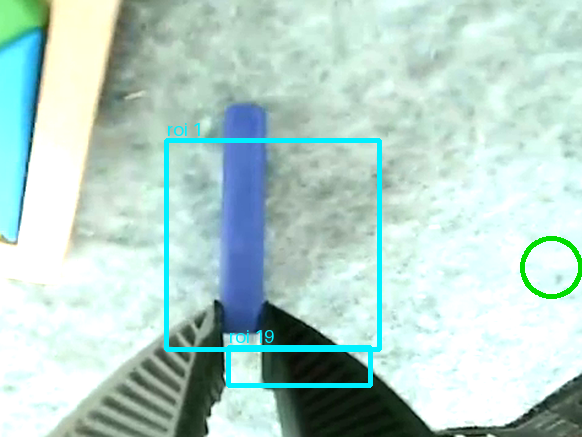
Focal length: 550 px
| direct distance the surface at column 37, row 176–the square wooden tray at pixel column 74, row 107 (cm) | 1.9 |
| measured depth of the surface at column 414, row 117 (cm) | 12.8 |
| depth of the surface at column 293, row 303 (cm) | 16.2 |
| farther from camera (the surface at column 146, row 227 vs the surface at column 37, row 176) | surface at column 146, row 227 |
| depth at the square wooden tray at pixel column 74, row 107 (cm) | 10.7 |
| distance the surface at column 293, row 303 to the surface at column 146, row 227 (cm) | 4.9 |
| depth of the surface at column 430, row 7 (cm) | 11.3 |
